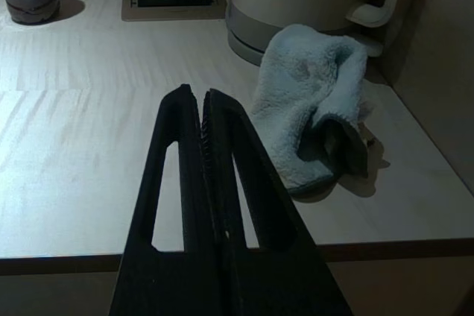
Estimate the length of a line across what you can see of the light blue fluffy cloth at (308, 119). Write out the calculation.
True size ≈ 13.7 cm
Edges: (308, 27), (308, 193)
Size in pixels = 193 − 27 = 166 px
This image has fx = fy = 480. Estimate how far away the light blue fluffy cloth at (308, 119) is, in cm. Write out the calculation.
Distance from the camera = focal length × true size / size in pixels = 480 × 13.7 / 166 = 39.6 cm
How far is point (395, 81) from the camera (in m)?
0.46
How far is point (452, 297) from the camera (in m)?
0.37
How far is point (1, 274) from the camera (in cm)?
32.5
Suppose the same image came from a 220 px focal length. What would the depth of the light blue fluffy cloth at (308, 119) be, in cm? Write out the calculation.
Distance from the camera = focal length × true size / size in pixels = 220 × 13.7 / 166 = 18.2 cm
